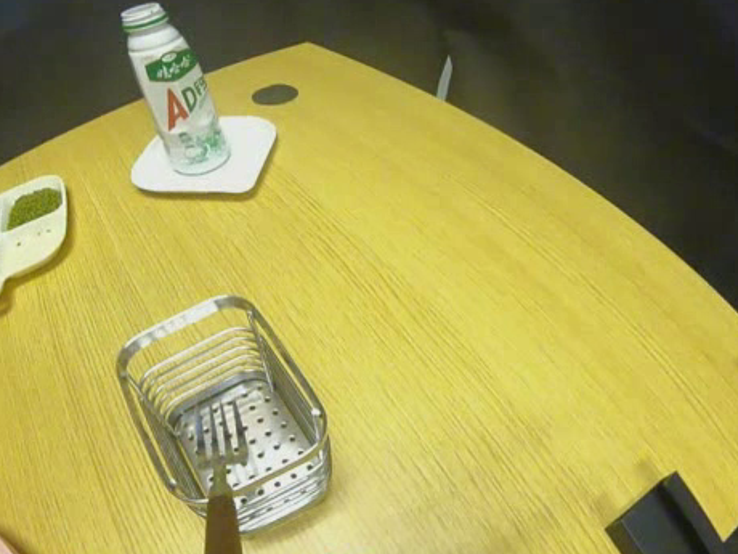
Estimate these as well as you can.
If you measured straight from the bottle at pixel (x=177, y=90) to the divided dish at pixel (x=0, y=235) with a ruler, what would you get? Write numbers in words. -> Twenty-five centimetres.
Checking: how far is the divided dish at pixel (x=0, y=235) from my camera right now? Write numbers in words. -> Forty-five centimetres.
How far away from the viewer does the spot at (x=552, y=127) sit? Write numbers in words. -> Sixty-three centimetres.
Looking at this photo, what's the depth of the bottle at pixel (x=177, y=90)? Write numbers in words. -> Forty-three centimetres.
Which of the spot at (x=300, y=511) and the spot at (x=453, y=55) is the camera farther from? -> The spot at (x=453, y=55).
